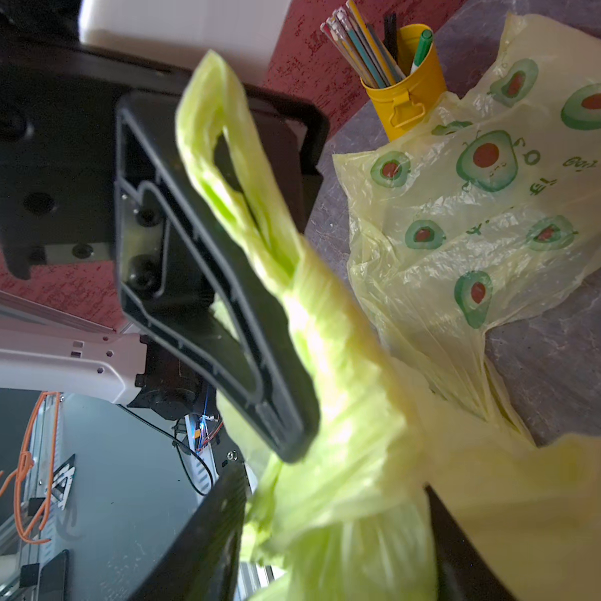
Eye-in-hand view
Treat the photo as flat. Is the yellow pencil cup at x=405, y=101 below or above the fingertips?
Above.

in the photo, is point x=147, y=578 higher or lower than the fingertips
Lower.

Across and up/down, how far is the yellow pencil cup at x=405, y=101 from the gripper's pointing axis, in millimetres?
104 millimetres to the right, 100 millimetres up.

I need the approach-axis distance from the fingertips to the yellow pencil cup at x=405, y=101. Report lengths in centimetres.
39.2 centimetres.

